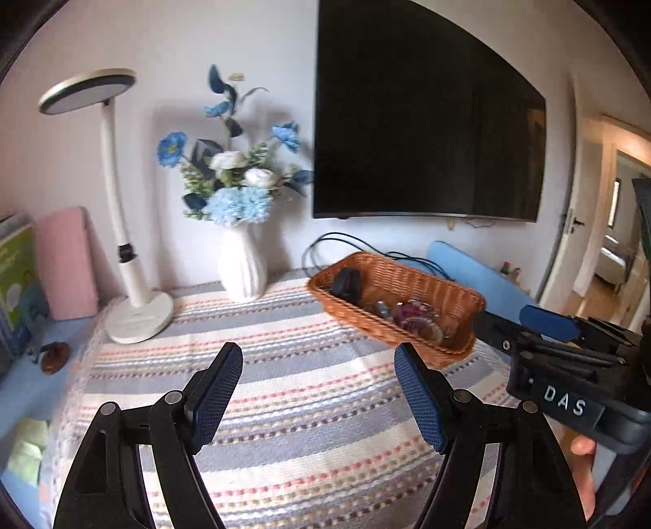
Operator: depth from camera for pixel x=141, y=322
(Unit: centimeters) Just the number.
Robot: 38.3
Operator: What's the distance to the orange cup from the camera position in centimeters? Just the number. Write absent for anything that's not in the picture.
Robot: absent
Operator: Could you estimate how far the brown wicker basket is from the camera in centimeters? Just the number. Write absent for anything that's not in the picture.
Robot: 44.2
